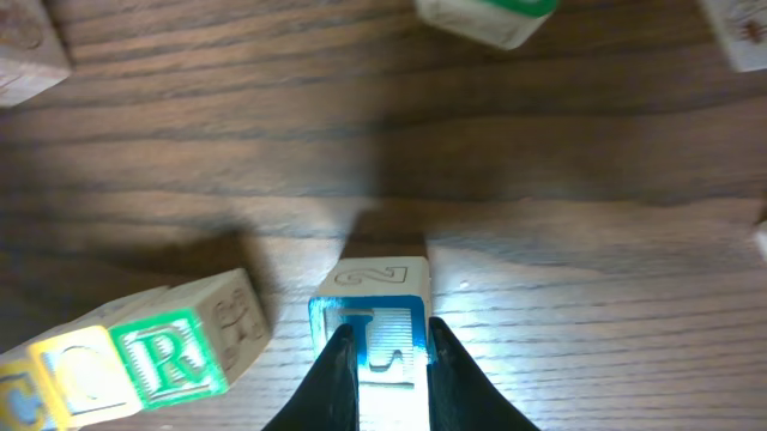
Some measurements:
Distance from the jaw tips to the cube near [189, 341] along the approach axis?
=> ~11mm
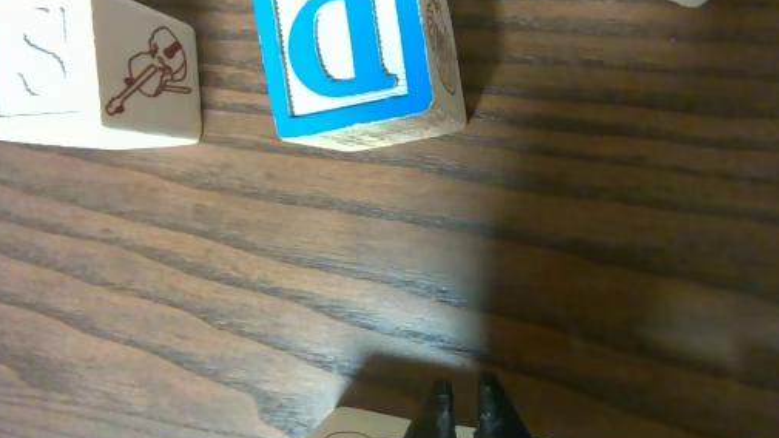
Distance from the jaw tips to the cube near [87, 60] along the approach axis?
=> ~31mm
